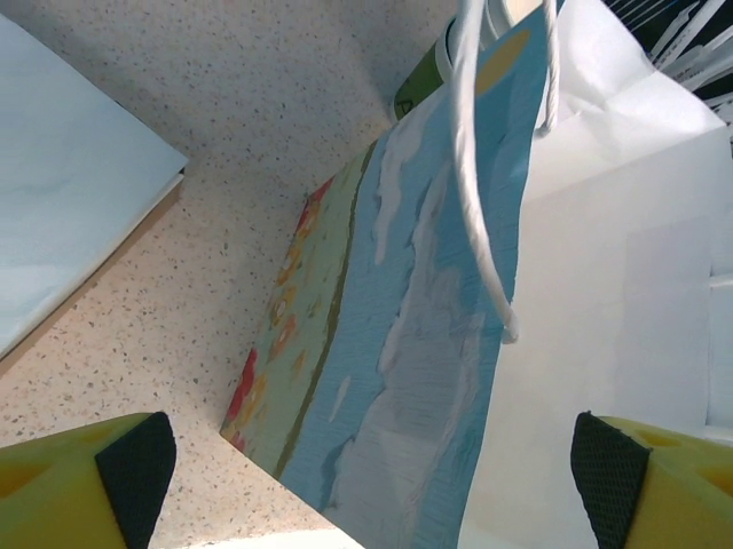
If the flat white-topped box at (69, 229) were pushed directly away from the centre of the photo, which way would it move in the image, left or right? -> left
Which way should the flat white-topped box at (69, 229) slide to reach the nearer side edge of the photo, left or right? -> left
